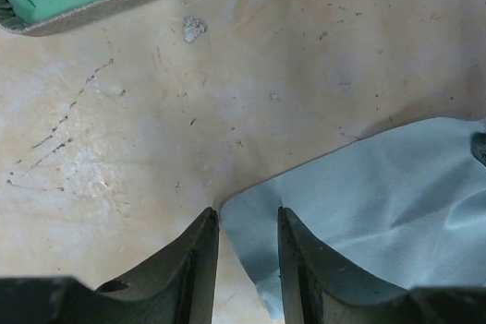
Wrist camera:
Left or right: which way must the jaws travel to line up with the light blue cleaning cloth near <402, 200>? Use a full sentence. With the gripper as reference, the light blue cleaning cloth near <402, 200> sits to the right.
